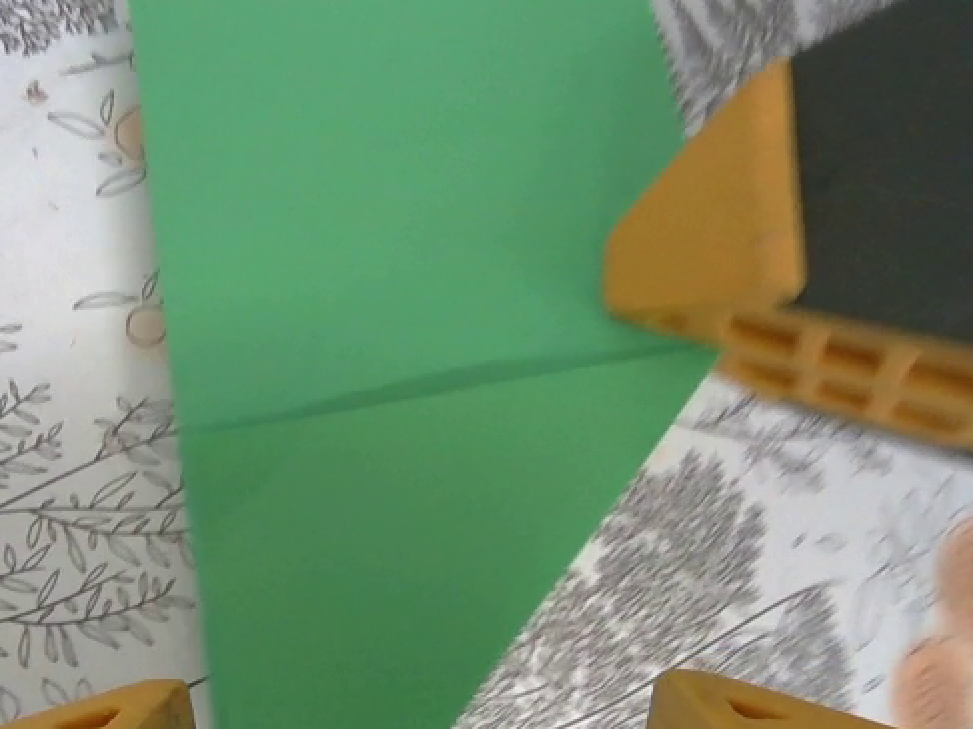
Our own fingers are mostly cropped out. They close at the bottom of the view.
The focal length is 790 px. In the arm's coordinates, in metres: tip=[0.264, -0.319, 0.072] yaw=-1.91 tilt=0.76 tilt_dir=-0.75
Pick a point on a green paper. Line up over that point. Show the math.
Green paper: pixel (406, 134)
Going straight down, the gripper lands at: (330, 688)
Offset right in the image ≈ 0.010 m
Offset up in the image ≈ 0.099 m
Image right, in the arm's axes = (cos(yaw), sin(yaw)) = (cos(-1.91), sin(-1.91)) = (-0.333, -0.943)
Image up, in the arm's axes = (-sin(yaw), cos(yaw)) = (0.943, -0.333)
Move = offset right * image right + offset up * image up = 0.010 * (-0.333, -0.943) + 0.099 * (0.943, -0.333) = (0.090, -0.042) m
Target = tip + move = (0.264, -0.319) + (0.090, -0.042) = (0.354, -0.361) m
Distance to move = sqrt(0.090^2 + (-0.042)^2) = 0.099 m
Already lined up (within 0.02 m)? 0.099 >= 0.02, so no
